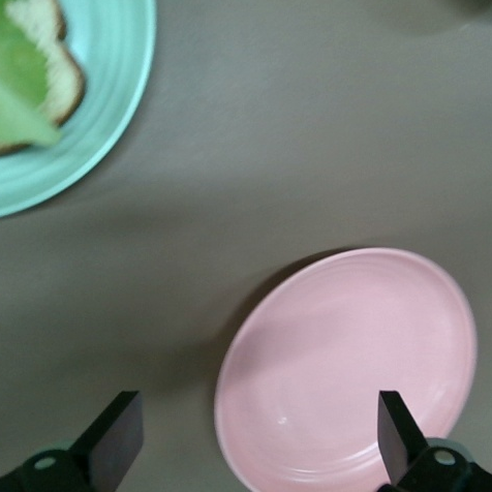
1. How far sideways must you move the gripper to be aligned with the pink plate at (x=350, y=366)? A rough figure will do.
The side offset from the fingertips to the pink plate at (x=350, y=366) works out to 0.06 m to the right.
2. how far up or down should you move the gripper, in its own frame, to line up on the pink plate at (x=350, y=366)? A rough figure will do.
The up/down move of the end effector in its own frame that lines it up with the pink plate at (x=350, y=366) is 0.04 m down.
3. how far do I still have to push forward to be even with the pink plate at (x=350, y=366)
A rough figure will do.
Along the tool axis, the pink plate at (x=350, y=366) sits beyond the tool tip by 0.13 m.
